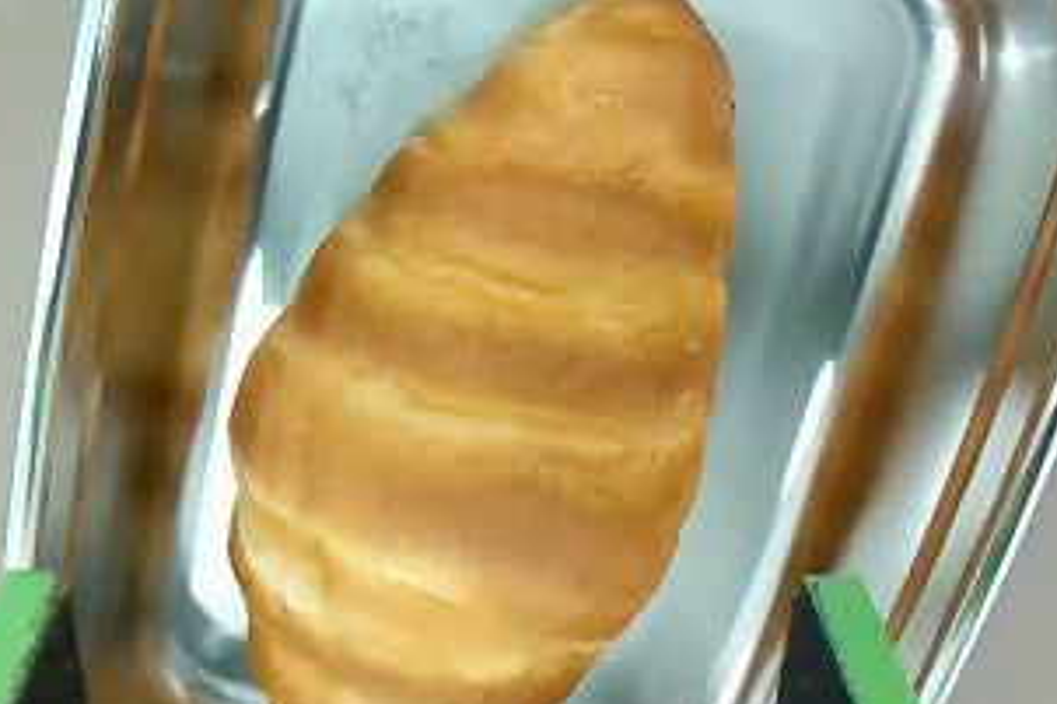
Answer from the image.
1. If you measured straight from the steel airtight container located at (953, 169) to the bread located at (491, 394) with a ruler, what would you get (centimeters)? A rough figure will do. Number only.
8
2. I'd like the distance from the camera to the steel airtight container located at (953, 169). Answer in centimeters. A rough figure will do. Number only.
18
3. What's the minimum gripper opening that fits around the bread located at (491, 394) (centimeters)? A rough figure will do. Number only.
7
